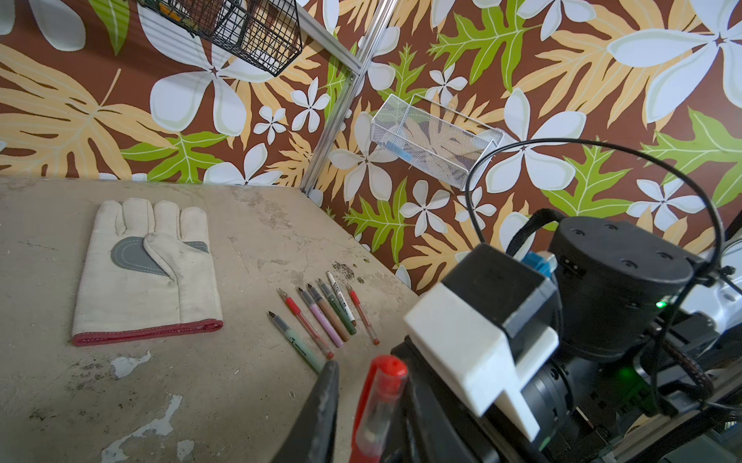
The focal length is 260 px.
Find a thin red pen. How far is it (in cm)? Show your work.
Location: (354, 296)
Opposite edges: (348, 283), (377, 344)
Span in pixels = sqrt((377 - 348)^2 + (344 - 283)^2) = 68 px
Physical span ≈ 13.2 cm
Depth = focal length * physical span / span in pixels = 260 * 13.2 / 68 = 50.5 cm
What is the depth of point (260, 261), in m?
0.47
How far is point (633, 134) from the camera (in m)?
0.50
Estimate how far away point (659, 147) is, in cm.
48.7
